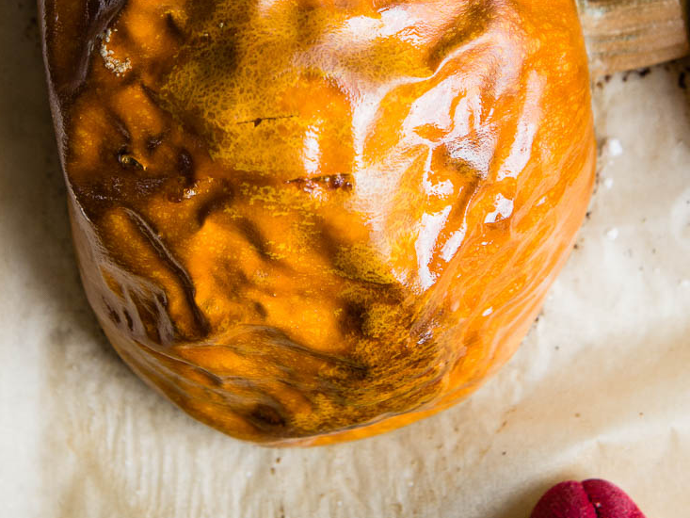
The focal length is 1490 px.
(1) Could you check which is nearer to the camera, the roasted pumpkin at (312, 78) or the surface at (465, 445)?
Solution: The roasted pumpkin at (312, 78).
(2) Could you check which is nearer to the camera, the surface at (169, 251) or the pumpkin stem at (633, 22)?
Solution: The surface at (169, 251).
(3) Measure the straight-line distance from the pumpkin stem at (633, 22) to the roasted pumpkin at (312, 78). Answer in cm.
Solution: Estimated: 10.3 centimeters.
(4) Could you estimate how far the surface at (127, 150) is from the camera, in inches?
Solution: Roughly 10.6 inches.
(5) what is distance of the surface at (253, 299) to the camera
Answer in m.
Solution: About 0.266 meters.
